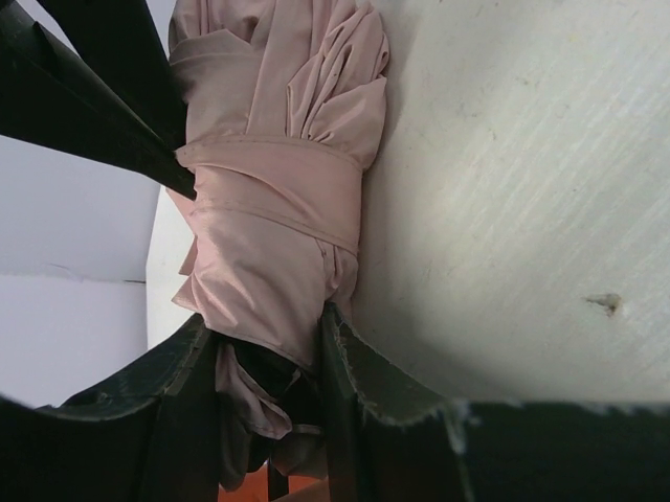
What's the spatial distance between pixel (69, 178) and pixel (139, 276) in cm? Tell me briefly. Pixel (139, 276) lies at a distance from pixel (69, 178) of about 26.8 cm.
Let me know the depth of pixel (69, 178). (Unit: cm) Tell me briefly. The distance from the camera to pixel (69, 178) is 73.6 cm.
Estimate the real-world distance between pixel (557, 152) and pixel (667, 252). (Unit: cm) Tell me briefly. As the crow flies, pixel (557, 152) to pixel (667, 252) is 2.8 cm.
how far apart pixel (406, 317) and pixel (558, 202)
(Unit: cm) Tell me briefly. The real-world distance between pixel (406, 317) and pixel (558, 202) is approximately 5.3 cm.
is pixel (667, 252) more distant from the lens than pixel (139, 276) Nope.
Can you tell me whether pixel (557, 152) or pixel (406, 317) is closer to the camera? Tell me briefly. For pixel (557, 152) versus pixel (406, 317), closer to the camera is pixel (557, 152).
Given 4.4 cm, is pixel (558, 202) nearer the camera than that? Nope.
